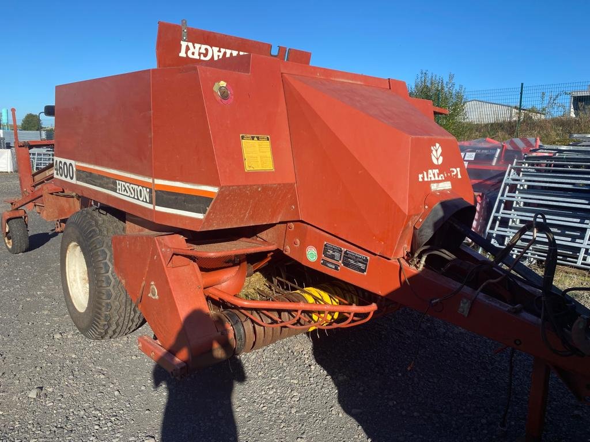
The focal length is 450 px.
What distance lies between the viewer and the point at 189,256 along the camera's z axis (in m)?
2.84

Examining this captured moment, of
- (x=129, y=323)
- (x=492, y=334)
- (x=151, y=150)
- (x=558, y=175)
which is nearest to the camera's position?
(x=492, y=334)

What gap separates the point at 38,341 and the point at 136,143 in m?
2.04

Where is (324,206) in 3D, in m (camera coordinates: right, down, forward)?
(0.18, -0.09, 2.68)

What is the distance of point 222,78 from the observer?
2551 millimetres

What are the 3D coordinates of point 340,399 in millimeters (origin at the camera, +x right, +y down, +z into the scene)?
(310, 1206, 3049)

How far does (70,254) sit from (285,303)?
2287 millimetres

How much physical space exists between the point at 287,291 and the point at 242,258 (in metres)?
0.42

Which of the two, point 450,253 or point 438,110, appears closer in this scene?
point 450,253

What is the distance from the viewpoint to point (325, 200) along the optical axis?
2664 millimetres

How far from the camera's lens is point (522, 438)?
2277mm

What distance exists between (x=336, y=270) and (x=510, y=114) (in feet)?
44.7

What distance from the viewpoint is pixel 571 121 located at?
13.4 metres

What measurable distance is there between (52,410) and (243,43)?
9.13 ft

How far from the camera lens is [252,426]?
2766 mm

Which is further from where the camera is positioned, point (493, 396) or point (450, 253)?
point (493, 396)

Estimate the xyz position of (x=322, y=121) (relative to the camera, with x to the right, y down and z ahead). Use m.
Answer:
(0.16, -0.57, 2.59)

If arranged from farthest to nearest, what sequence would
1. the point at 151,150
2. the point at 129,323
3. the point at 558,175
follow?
the point at 558,175, the point at 129,323, the point at 151,150

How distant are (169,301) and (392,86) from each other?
2244mm

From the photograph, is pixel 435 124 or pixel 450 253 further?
pixel 435 124

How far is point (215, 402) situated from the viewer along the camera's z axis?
2967mm

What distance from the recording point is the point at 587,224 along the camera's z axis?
5.84m

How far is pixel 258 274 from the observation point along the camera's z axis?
3553 millimetres
